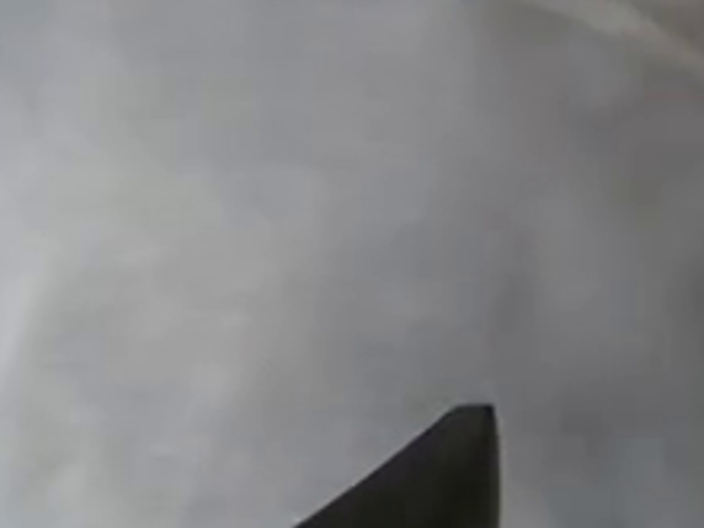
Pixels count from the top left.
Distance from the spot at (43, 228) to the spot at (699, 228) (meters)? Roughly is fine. Around 0.10 m.
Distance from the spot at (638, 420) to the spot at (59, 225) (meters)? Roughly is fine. Around 0.09 m.
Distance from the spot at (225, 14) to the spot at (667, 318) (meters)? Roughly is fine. Around 0.08 m.
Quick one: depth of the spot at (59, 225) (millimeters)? Maybe 171 mm.
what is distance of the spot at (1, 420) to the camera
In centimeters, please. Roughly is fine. Close to 17 cm.
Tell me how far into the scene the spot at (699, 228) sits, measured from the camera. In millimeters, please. Roughly 149 mm from the viewpoint.
